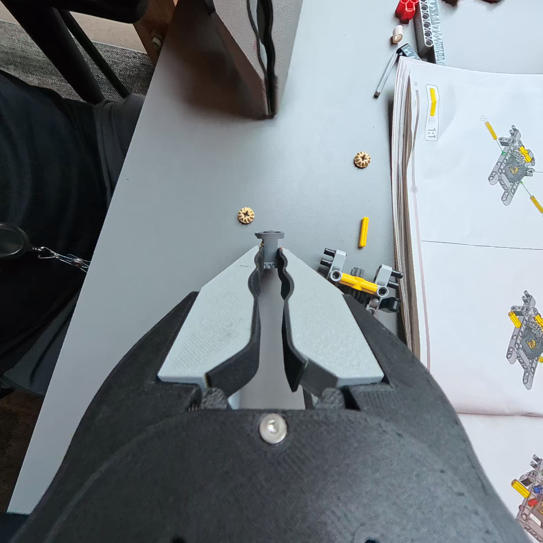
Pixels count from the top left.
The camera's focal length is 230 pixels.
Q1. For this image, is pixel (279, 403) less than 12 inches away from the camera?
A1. Yes.

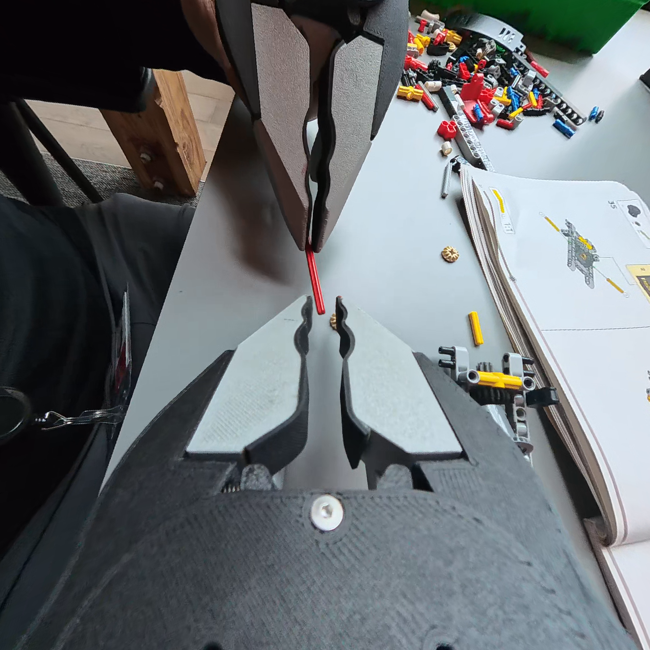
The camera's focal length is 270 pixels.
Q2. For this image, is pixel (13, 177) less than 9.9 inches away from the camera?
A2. No.

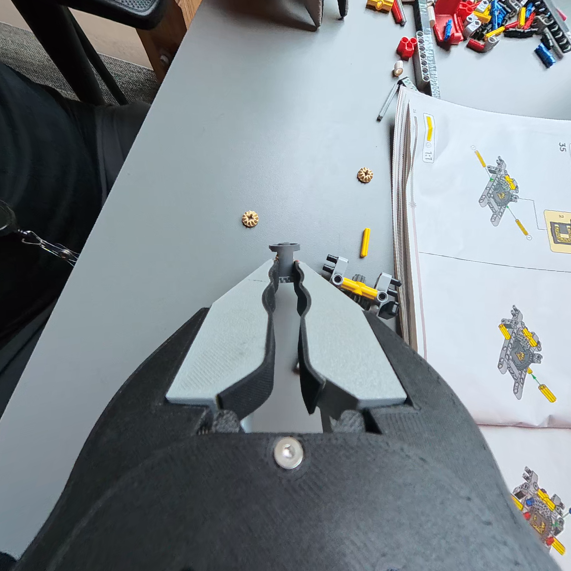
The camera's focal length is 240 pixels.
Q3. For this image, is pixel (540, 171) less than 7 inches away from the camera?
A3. No.

